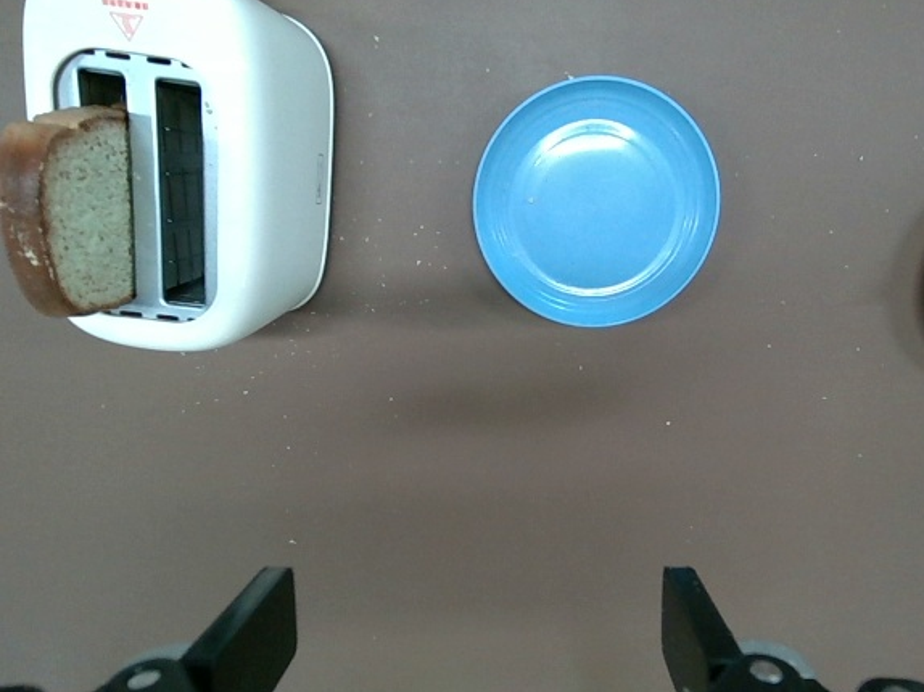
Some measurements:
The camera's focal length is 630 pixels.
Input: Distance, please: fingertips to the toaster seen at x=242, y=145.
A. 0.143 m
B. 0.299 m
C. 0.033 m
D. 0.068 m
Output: B.
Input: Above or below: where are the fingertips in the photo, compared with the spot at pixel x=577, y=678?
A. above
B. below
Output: A.
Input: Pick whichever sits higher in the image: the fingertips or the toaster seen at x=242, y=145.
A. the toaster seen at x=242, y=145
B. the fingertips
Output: A.
